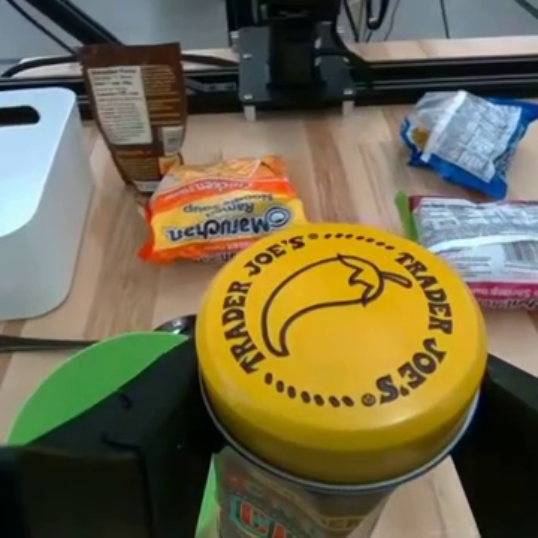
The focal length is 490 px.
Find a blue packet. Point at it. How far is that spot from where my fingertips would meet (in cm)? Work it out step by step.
Where the fingertips would meet: pixel (330, 355), depth: about 10.9 cm
Blue packet: pixel (465, 129), depth: about 41.5 cm
Ahead = object depth - fingertip depth = 41.5 - 10.9 = 30.6 cm
Right of the fingertips: about 14.5 cm
Down from the fingertips: about -14.1 cm
Total distance = sqrt(ahead^2 + right^2 + down^2) = sqrt(30.6^2 + 14.5^2 + (-14.1)^2) = 36.7 cm
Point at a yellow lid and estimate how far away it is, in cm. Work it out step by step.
Pixel: (341, 341)
Edges: (202, 308), (471, 397)
Size in the image = sqrt((471 - 202)^2 + (397 - 308)^2) = 283 px
True size: about 4.4 cm
Depth = focal length * true size / size in the image = 490 * 4.4 / 283 = 7.6 cm
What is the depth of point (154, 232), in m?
0.356
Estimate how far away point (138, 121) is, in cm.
40.4
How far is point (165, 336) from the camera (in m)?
0.278
